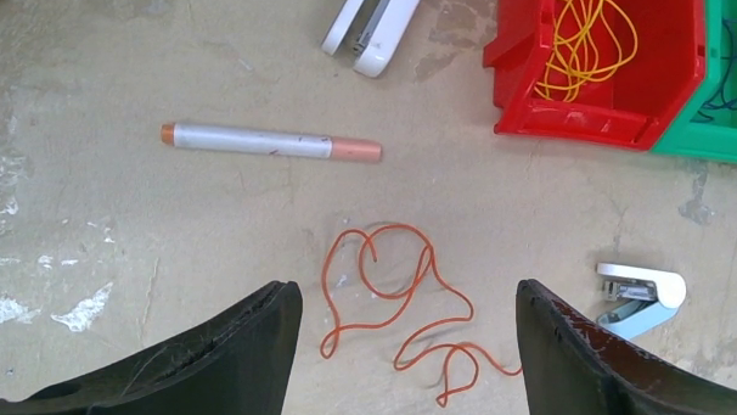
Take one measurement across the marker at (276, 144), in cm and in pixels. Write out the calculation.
Real span ≈ 12.4 cm
Edge pixels: (160, 133), (382, 154)
Apparent span = √((382 − 160)² + (154 − 133)²) = 223 px
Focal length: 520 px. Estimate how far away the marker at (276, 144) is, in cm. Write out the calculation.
Distance from the camera = focal length × real span ÷ apparent span = 520 × 12.4 ÷ 223 = 28.9 cm
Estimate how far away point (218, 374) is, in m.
0.091
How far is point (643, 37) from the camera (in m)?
0.365
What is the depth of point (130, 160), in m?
0.284
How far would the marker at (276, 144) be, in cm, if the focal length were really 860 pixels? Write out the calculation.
Distance from the camera = focal length × real span ÷ apparent span = 860 × 12.4 ÷ 223 = 47.8 cm
